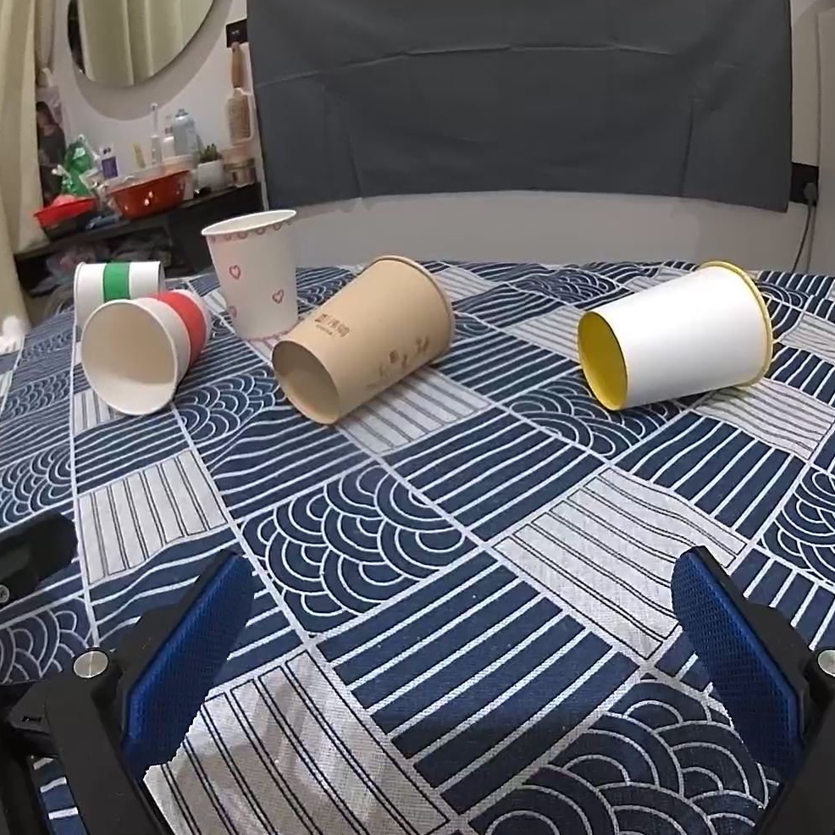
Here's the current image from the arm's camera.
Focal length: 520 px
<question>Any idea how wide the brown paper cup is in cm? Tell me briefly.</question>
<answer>The brown paper cup: about 5.6 centimeters.</answer>
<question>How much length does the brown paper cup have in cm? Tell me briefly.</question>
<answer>Estimated 10.2 centimeters.</answer>
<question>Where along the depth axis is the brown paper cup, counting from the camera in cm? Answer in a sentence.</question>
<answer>The camera is 26.1 centimeters from the brown paper cup.</answer>
